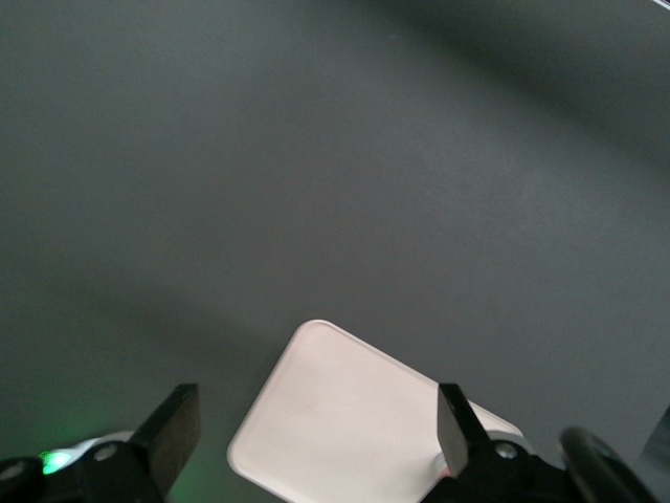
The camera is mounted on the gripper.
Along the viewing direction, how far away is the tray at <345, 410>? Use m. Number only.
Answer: 0.579
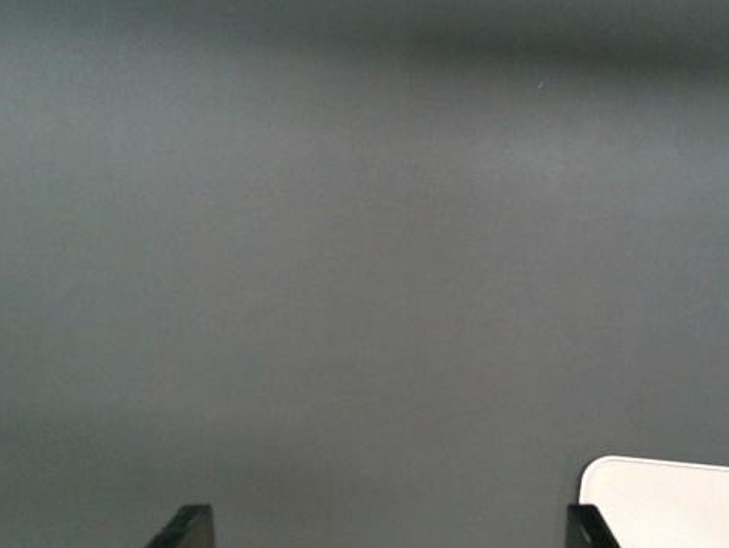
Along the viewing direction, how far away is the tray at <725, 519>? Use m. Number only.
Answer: 0.612
